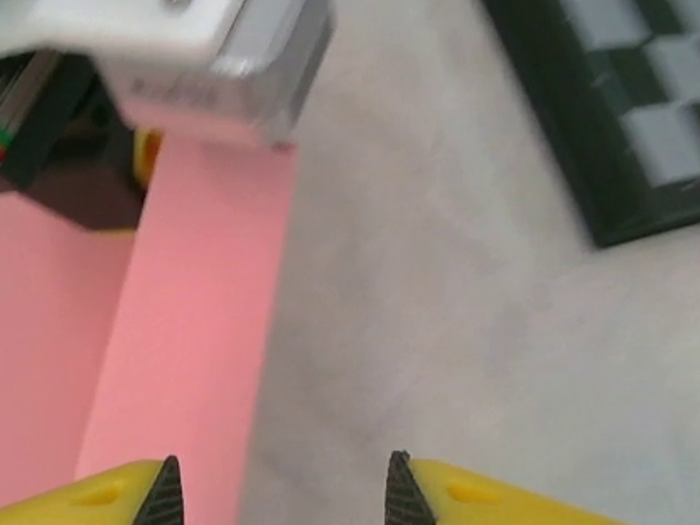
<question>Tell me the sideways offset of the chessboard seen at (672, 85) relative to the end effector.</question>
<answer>Right: 8.3 inches</answer>
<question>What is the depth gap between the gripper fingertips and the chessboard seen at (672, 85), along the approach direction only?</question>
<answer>11.3 inches</answer>
